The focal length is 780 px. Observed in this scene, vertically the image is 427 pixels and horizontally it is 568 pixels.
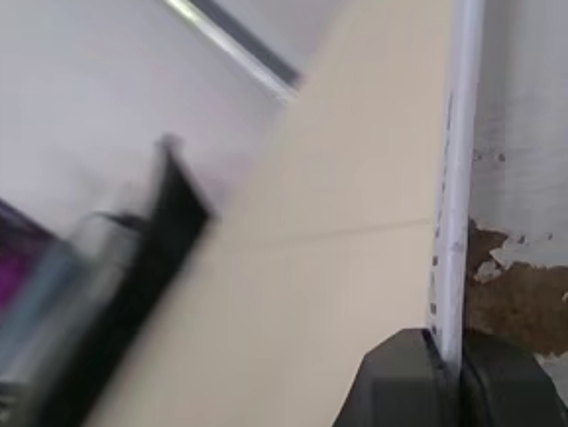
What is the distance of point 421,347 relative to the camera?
0.279 ft

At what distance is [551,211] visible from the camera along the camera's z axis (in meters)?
0.110

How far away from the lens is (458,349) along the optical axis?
3.13 inches

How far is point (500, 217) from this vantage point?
0.362 ft

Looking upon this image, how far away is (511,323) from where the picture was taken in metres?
0.110

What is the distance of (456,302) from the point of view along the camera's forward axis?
0.084 metres

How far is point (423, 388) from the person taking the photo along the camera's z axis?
74mm
